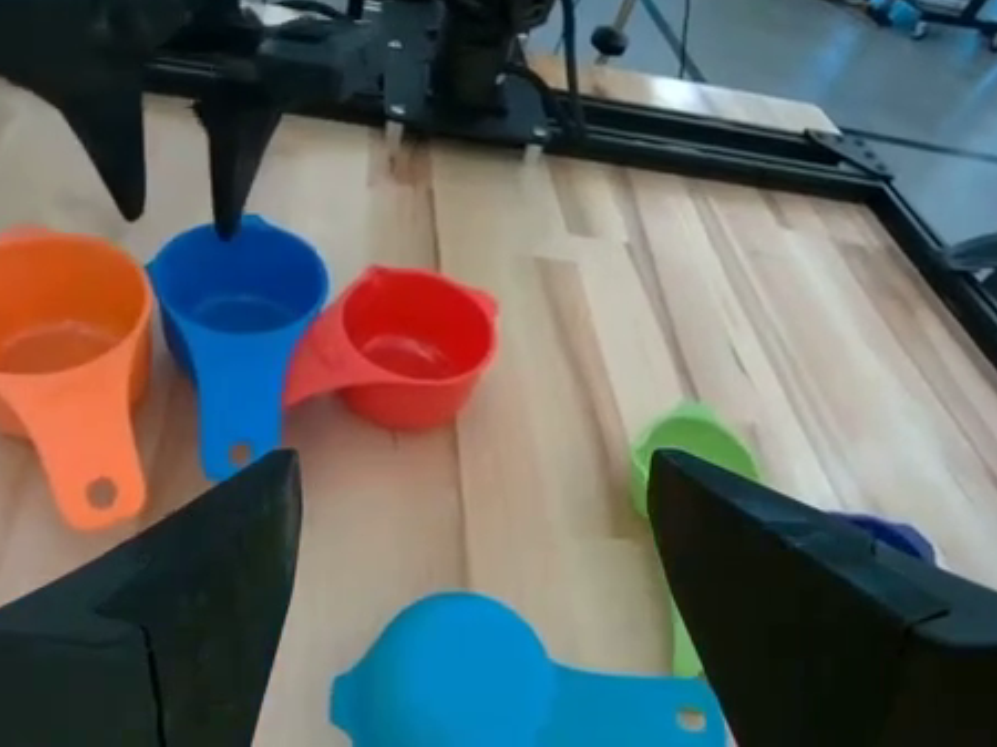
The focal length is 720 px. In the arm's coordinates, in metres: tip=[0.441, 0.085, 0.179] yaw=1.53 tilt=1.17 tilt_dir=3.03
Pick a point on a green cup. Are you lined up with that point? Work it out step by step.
Green cup: pixel (692, 428)
Spot straight below the gripper: below the picture
Error right in the picture ≈ 0.153 m
Error up in the picture ≈ 0.161 m
Picture right, in the arm's axes = (cos(yaw), sin(yaw)) = (cos(1.53), sin(1.53)) = (0.041, 0.999)
Picture up, in the arm's axes = (-sin(yaw), cos(yaw)) = (-0.999, 0.041)
Move = error right × picture right + error up × picture up = 0.153 × (0.041, 0.999) + 0.161 × (-0.999, 0.041) = (-0.155, 0.159) m
New position = tip + move = (0.441, 0.085) + (-0.155, 0.159) = (0.286, 0.244) m
Length of the move = √((-0.155)² + 0.159²) = 0.222 m
Lined up (within 0.02 m)? 0.222 ≥ 0.02, so no
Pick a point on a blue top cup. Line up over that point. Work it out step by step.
Blue top cup: pixel (242, 284)
Spot straight below the gripper: below the picture
Error right in the picture ≈ -0.076 m
Error up in the picture ≈ 0.231 m
Picture right, in the arm's axes = (cos(yaw), sin(yaw)) = (cos(1.53), sin(1.53)) = (0.041, 0.999)
Picture up, in the arm's axes = (-sin(yaw), cos(yaw)) = (-0.999, 0.041)
Move = error right × picture right + error up × picture up = -0.076 × (0.041, 0.999) + 0.231 × (-0.999, 0.041) = (-0.234, -0.066) m
New position = tip + move = (0.441, 0.085) + (-0.234, -0.066) = (0.207, 0.019) m
Length of the move = √((-0.234)² + (-0.066)²) = 0.243 m
Lined up already (within 0.02 m)? 0.243 ≥ 0.02, so no
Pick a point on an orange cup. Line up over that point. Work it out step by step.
Orange cup: pixel (36, 313)
Spot straight below the gripper: below the picture
Error right in the picture ≈ -0.167 m
Error up in the picture ≈ 0.191 m
Picture right, in the arm's axes = (cos(yaw), sin(yaw)) = (cos(1.53), sin(1.53)) = (0.041, 0.999)
Picture up, in the arm's axes = (-sin(yaw), cos(yaw)) = (-0.999, 0.041)
Move = error right × picture right + error up × picture up = -0.167 × (0.041, 0.999) + 0.191 × (-0.999, 0.041) = (-0.198, -0.159) m
New position = tip + move = (0.441, 0.085) + (-0.198, -0.159) = (0.243, -0.074) m
Length of the move = √((-0.198)² + (-0.159)²) = 0.254 m
Lined up already (within 0.02 m)? 0.254 ≥ 0.02, so no
